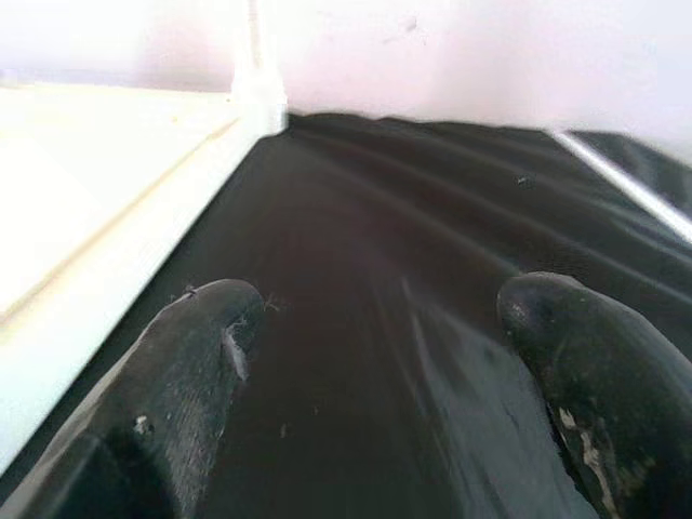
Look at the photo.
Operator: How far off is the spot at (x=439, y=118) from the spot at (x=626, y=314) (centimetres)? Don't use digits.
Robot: Fifty-one centimetres
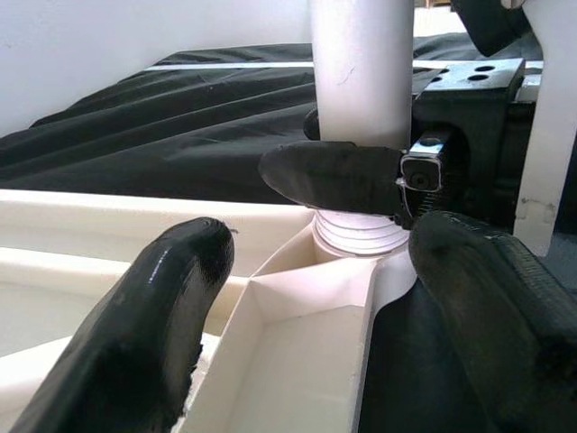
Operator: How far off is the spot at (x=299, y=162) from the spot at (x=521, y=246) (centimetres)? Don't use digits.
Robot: Eight centimetres
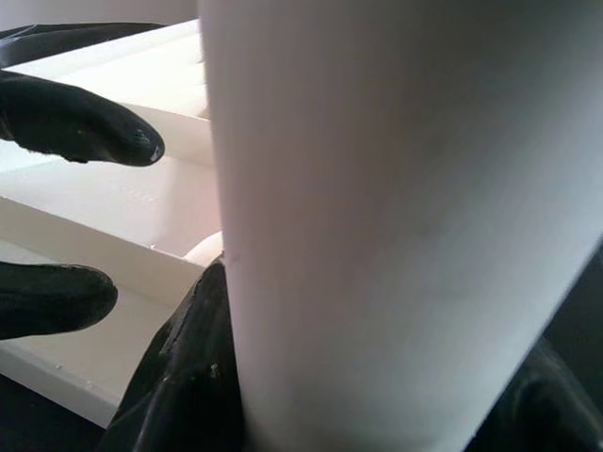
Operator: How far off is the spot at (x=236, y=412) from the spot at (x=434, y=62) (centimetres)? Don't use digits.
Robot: Six centimetres
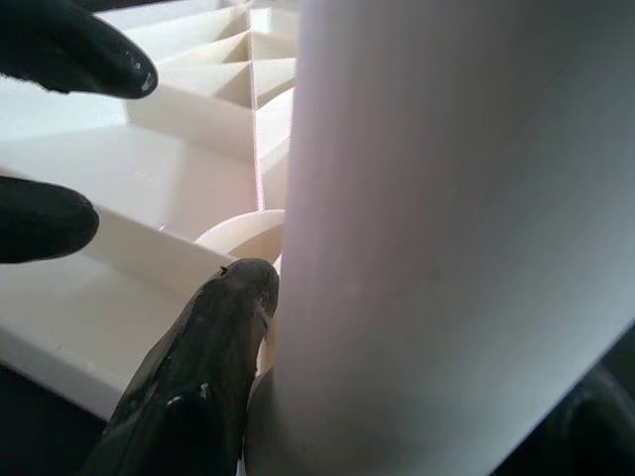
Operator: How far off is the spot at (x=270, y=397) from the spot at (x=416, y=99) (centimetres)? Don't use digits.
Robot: Five centimetres
